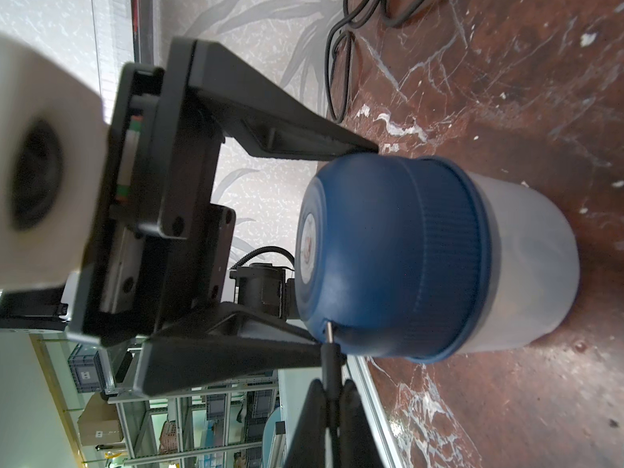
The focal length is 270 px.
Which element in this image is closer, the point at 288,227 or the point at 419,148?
the point at 419,148

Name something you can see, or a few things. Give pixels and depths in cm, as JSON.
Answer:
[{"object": "charging plug", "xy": [332, 364], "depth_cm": 8.7}]

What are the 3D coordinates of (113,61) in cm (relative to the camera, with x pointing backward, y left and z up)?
(-50.0, 34.5, 28.2)

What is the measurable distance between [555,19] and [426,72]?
4.41 inches

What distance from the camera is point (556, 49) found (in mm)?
128

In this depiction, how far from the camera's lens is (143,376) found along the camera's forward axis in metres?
0.10

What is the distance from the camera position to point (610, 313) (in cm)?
10.0

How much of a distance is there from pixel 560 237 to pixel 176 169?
0.517 feet

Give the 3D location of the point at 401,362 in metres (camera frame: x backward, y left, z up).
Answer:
(-0.236, -0.081, -0.107)

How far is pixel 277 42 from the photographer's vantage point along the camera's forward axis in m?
0.56

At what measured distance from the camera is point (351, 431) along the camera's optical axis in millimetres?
68

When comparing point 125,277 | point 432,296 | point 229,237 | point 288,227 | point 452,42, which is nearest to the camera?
point 432,296

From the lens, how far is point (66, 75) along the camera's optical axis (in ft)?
0.17

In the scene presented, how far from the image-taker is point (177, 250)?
126 mm

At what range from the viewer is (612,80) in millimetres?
105

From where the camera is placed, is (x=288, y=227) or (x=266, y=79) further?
(x=288, y=227)

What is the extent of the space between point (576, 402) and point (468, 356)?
0.06 meters

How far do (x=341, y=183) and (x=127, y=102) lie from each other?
0.274 feet
